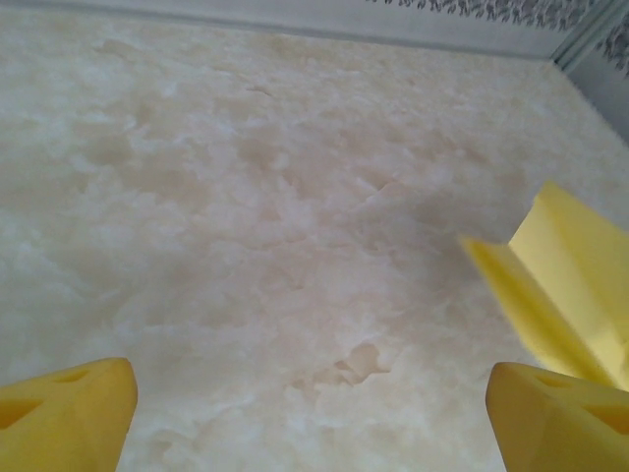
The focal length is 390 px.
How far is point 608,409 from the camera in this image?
0.071 metres

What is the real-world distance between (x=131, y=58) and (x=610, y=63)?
0.806 m

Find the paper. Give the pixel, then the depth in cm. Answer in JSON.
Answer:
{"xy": [575, 281], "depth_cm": 22.3}

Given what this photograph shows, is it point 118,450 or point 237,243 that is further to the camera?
point 237,243

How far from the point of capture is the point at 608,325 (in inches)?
8.43

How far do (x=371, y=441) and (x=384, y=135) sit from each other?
1.068ft

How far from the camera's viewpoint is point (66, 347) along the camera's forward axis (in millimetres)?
247

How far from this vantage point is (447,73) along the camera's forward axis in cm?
57.8

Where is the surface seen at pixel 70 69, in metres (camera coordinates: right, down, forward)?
(-0.232, -0.165, 0.372)

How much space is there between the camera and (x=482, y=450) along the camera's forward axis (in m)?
0.288

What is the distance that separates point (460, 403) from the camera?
30.4 centimetres

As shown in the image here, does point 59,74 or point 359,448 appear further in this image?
point 59,74

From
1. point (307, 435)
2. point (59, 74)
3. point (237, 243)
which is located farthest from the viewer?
point (59, 74)

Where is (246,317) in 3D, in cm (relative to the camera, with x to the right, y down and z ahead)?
(-4.7, 5.9, 29.2)

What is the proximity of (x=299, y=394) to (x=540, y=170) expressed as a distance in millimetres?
443

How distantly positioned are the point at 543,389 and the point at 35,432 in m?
0.091

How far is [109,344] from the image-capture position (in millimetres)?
255

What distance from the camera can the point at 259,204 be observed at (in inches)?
13.83
